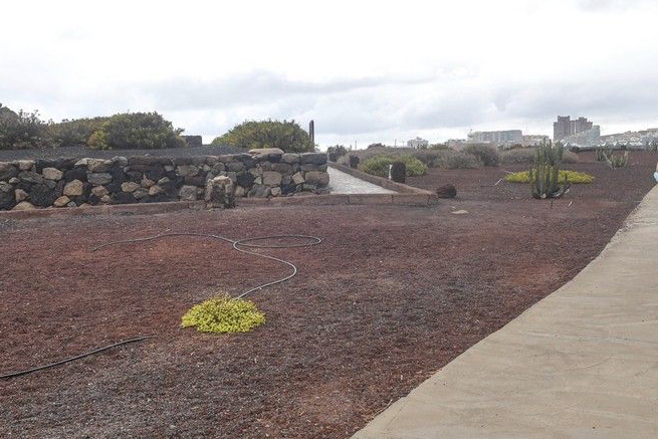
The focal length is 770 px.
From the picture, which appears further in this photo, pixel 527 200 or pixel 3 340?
pixel 527 200

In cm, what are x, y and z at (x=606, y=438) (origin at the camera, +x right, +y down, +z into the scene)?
(142, 112, 403)

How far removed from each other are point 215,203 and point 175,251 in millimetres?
5947

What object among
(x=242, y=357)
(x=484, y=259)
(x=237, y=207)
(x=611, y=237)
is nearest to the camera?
(x=242, y=357)

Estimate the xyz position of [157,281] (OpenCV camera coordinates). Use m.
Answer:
(-2.00, 0.72, 8.91)

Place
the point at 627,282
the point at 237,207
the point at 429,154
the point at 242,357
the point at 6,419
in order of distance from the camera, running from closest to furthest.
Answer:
the point at 6,419
the point at 242,357
the point at 627,282
the point at 237,207
the point at 429,154

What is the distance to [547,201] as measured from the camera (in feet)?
61.8

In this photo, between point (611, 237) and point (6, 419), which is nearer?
point (6, 419)

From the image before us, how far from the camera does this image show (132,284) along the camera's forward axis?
875 centimetres

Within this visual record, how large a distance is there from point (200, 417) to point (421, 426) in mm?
1299

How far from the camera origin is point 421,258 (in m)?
10.4

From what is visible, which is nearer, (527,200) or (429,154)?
(527,200)

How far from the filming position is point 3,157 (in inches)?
685

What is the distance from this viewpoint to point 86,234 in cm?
1280

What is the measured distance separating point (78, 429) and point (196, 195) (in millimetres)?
13655

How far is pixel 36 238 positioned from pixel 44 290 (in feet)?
14.3

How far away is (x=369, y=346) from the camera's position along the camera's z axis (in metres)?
6.06

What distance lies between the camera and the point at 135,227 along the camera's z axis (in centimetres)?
1361

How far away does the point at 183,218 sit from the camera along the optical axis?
49.2 ft

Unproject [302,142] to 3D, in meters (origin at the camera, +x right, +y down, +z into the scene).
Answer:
(-0.78, -2.28, 22.80)

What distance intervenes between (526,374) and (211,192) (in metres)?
12.7

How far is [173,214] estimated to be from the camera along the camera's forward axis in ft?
52.0

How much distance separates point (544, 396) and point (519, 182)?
844 inches
